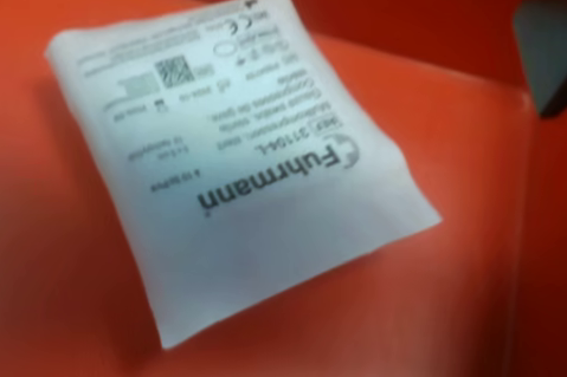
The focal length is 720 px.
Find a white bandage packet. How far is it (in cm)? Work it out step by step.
Location: (251, 177)
Opposite edges: (112, 192), (341, 85)
Span in pixels = √((341 - 112)² + (192 - 85)²) = 253 px
Actual span ≈ 6.5 cm
Depth = focal length · actual span / span in pixels = 720 · 6.5 / 253 = 18.5 cm
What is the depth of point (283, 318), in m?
0.179
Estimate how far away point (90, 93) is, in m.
0.182
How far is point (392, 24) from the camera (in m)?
0.215
